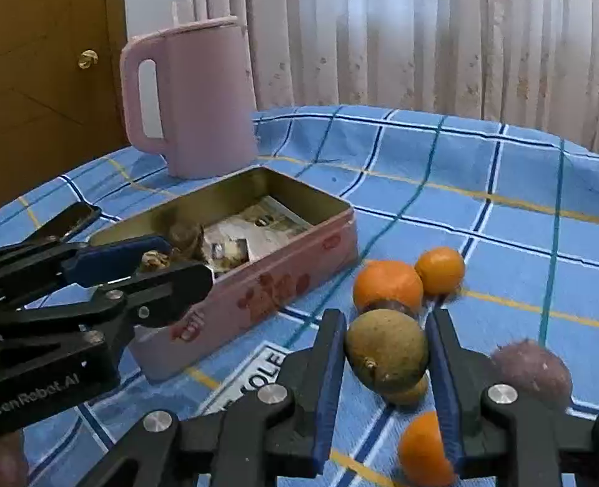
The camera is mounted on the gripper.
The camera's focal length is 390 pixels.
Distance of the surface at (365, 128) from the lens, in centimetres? 48.2 centimetres.
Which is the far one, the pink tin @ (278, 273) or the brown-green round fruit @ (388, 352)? The pink tin.
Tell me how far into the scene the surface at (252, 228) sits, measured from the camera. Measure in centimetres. 37.6 centimetres.
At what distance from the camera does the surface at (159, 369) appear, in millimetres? 227 millimetres.
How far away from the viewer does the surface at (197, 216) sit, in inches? 14.8 inches.
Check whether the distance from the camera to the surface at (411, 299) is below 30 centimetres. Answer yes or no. Yes.
